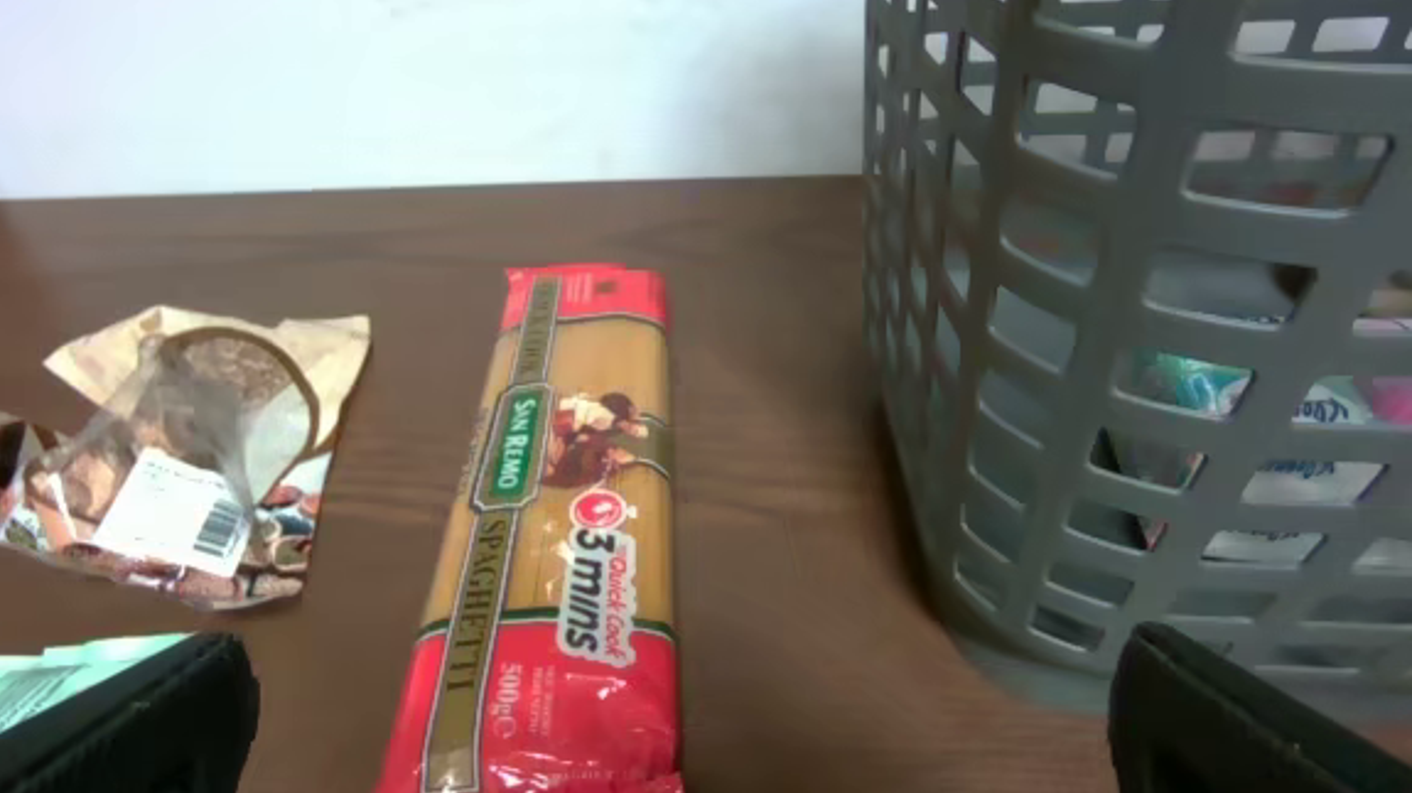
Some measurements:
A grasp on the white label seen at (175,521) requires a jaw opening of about 5.0 centimeters.
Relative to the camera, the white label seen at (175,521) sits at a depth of 30.6 centimeters.
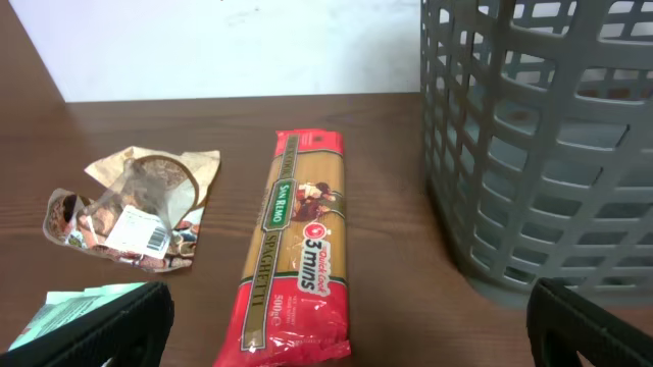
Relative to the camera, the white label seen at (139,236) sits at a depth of 30.6 centimeters.
